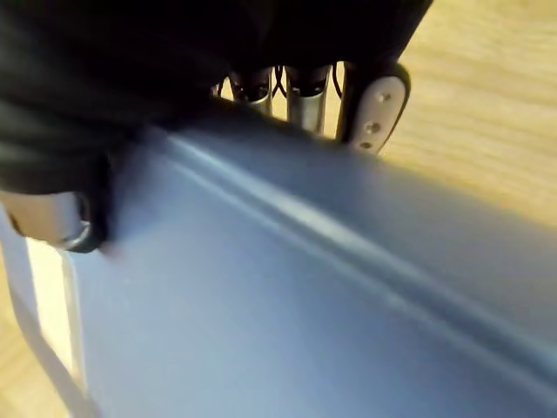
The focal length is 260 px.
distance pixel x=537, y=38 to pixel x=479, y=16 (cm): 3.7
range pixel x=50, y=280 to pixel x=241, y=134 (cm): 15.1
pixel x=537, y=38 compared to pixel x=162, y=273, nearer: pixel x=162, y=273
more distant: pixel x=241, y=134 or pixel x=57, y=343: pixel x=57, y=343
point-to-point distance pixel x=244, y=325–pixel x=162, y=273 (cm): 3.5
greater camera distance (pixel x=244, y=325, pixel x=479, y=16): pixel x=479, y=16
